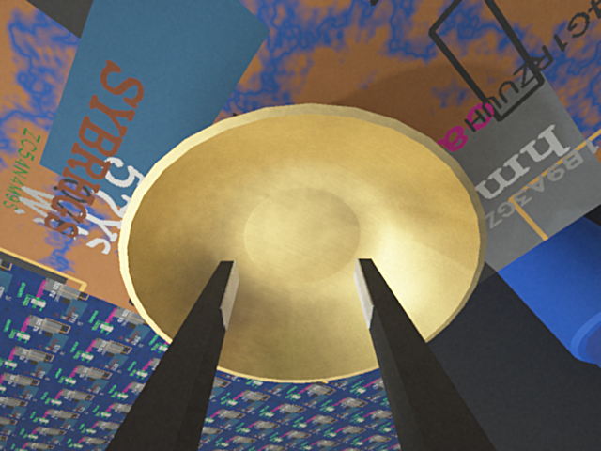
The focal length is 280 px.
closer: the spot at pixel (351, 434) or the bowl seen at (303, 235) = The bowl seen at (303, 235)
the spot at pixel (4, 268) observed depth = 116.4 centimetres
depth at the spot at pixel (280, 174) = 14.2 centimetres
